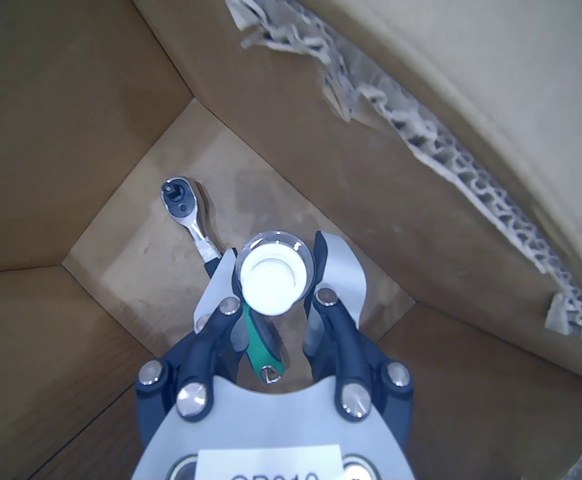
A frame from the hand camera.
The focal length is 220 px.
Which object has the greater depth, the white cap at (273, 283) or the ratchet wrench at (179, 200)?
Answer:
the ratchet wrench
Point (334, 225) is how far from the camera? Round it.
Answer:
approx. 0.21 metres
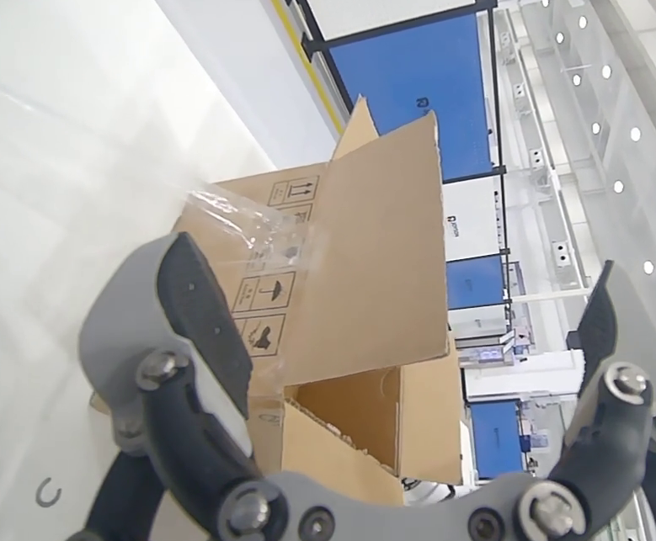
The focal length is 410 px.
Which object has the greater depth, the box at (366, 273) or point (546, 37)?
Answer:
point (546, 37)
Point (85, 86) is how far from the camera? Round it.
Answer:
approx. 0.35 metres
